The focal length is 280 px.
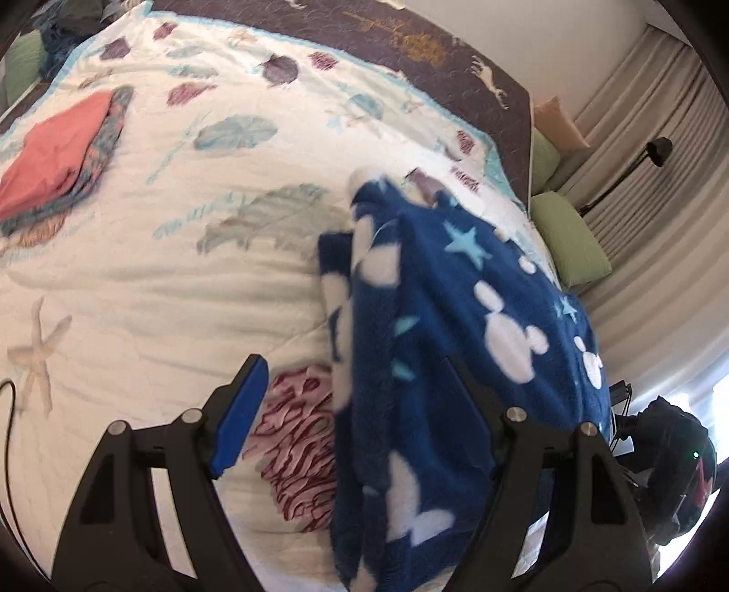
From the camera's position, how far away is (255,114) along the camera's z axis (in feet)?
1.050

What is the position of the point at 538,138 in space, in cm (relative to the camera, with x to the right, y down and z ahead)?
(93.2, -76.1, 103.1)

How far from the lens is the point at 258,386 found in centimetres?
9.7

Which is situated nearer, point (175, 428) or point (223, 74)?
point (175, 428)

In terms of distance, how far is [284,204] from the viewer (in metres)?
0.226

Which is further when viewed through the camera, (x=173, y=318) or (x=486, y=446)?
(x=173, y=318)

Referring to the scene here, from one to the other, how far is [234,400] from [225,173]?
229 millimetres

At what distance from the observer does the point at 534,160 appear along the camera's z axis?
3.529ft

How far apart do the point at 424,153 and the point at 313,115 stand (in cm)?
22.7

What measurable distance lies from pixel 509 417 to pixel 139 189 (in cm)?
33.0

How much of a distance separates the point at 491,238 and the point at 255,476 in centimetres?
28.0

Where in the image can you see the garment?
(433, 328)

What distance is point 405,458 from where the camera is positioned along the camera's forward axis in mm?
97

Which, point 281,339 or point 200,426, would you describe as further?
point 281,339

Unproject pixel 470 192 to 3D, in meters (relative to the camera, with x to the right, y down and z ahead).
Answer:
(0.219, -0.183, 0.473)

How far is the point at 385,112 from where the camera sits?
653mm

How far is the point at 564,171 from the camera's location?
46.82 inches

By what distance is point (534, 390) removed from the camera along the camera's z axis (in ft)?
0.501
